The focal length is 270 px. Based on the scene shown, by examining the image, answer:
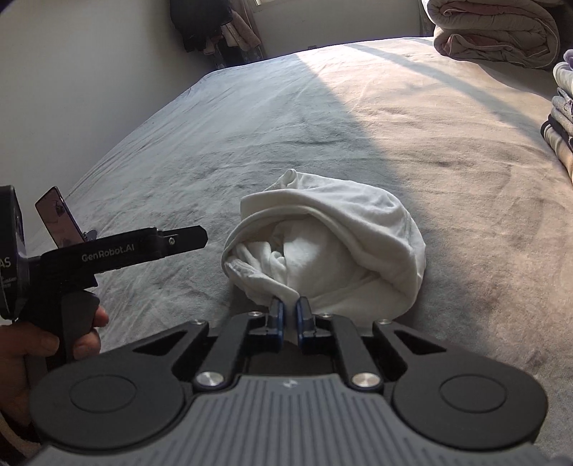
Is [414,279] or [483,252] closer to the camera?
[414,279]

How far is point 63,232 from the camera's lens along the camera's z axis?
0.411 m

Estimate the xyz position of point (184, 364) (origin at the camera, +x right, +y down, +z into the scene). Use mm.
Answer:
(-29, 35, 65)

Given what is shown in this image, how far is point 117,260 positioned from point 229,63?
2.798 metres

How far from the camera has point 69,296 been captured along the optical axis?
140mm

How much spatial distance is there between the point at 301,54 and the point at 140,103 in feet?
4.492

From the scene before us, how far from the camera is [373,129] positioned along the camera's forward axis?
1.302 feet

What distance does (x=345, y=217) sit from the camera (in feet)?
0.514

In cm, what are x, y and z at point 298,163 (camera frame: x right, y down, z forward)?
(1.6, -11.3, 39.3)

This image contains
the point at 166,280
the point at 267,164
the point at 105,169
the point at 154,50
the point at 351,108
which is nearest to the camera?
the point at 166,280

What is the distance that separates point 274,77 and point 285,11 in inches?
69.09

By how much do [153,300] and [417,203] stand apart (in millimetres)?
324

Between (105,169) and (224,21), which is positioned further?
(224,21)

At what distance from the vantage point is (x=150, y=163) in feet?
2.118

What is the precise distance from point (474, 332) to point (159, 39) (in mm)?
2739

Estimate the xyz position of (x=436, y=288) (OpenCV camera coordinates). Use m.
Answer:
(0.122, 0.041, 0.193)

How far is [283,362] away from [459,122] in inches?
17.00

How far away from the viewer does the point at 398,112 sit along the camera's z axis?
16.40 inches

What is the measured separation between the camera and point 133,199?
1.697 feet

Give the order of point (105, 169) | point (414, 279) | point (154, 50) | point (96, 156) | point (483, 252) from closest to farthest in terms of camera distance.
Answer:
point (414, 279), point (483, 252), point (105, 169), point (96, 156), point (154, 50)

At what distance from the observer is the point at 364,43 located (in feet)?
3.418

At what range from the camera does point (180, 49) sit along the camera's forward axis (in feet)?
6.299

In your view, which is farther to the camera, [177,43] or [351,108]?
[177,43]
